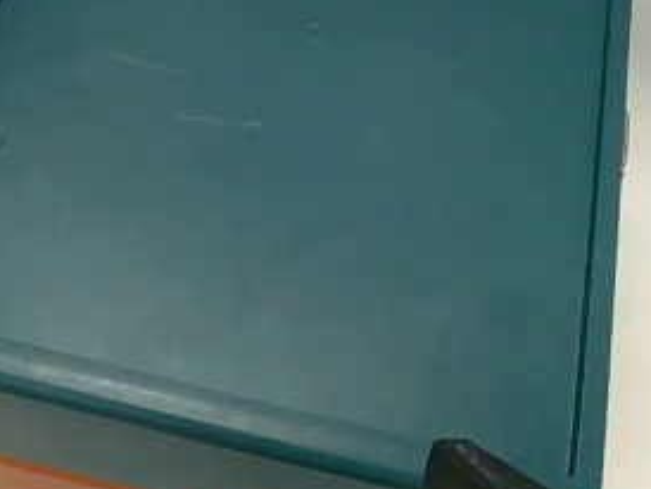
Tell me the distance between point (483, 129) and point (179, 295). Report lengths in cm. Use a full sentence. The straight-line distance between point (483, 129) and point (179, 295) is 12.0 centimeters.
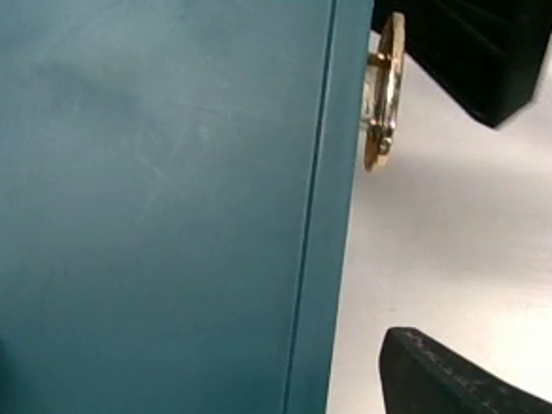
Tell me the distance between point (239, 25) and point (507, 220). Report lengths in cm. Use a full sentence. The straight-line distance between point (239, 25) and point (507, 220) is 27.0 centimeters.
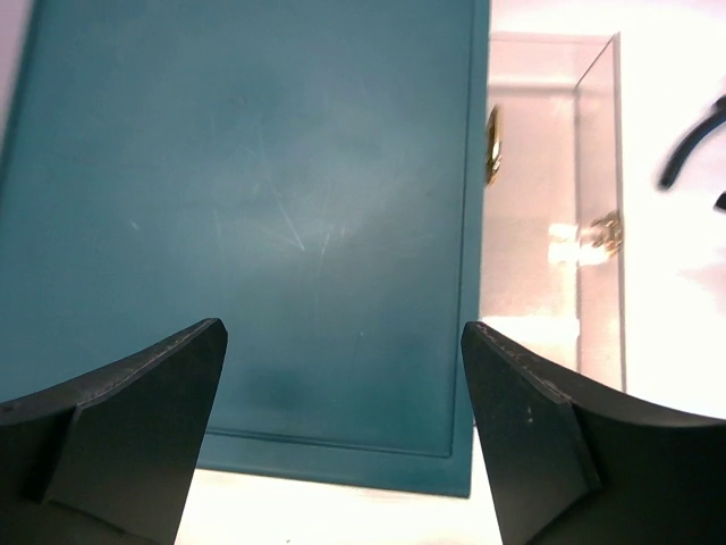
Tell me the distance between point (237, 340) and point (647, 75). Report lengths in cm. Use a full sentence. The straight-line distance between point (237, 340) and point (647, 75) is 47.2 centimeters.
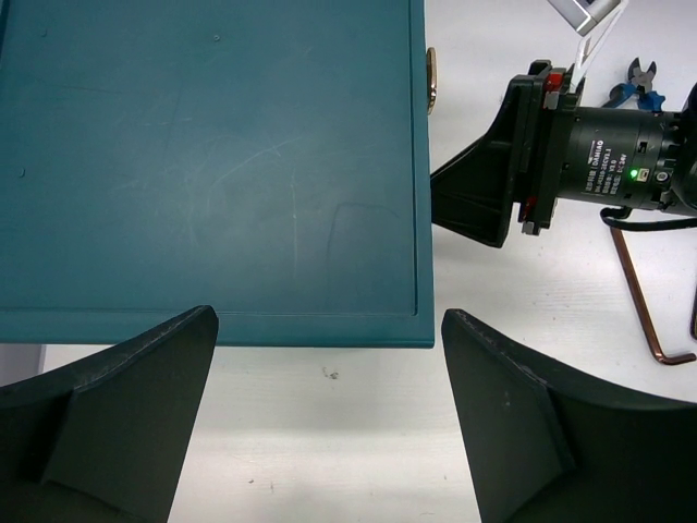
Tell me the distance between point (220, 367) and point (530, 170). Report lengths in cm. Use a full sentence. The straight-line distance between point (220, 367) and point (530, 170) is 32.1 centimeters.
